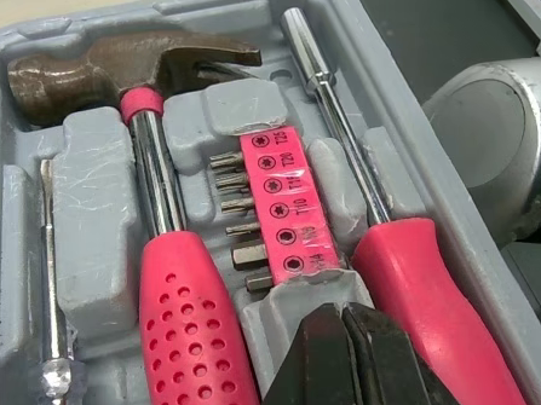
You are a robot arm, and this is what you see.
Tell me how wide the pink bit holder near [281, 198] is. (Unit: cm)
I'd say 1.6 cm.

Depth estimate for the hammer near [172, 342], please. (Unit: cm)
9.6 cm, roughly.

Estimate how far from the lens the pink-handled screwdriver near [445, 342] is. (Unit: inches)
Somewhere near 3.6 in.

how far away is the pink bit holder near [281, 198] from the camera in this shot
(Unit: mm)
I'd say 113 mm.

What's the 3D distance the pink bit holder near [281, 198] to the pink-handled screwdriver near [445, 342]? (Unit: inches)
Somewhere around 2.0 in.

